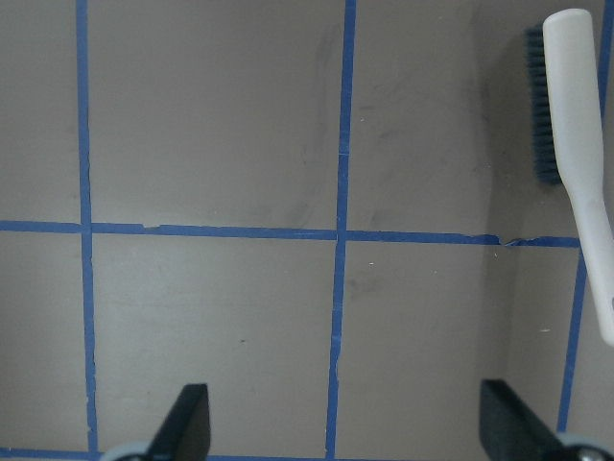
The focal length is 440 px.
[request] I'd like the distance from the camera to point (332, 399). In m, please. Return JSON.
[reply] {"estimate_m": 0.454}
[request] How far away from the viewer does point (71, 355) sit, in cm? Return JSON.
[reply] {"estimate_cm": 44.5}
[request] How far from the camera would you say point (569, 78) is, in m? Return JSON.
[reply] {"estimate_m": 0.358}
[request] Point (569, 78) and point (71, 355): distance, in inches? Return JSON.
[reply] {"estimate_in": 20.6}
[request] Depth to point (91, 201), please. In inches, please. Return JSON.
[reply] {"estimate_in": 16.6}
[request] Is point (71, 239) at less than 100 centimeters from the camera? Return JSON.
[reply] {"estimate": true}
